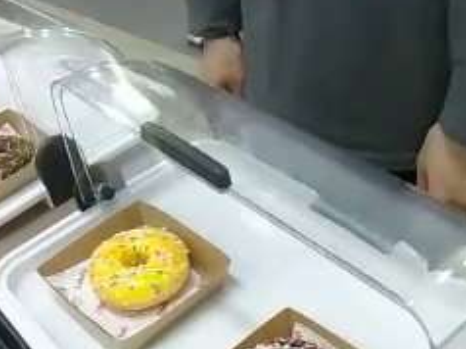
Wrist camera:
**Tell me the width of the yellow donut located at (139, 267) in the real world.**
To fit around the yellow donut located at (139, 267), the fingers should spread 8.9 cm.

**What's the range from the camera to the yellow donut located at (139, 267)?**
Along the camera's viewing axis, the yellow donut located at (139, 267) is 62.0 cm out.

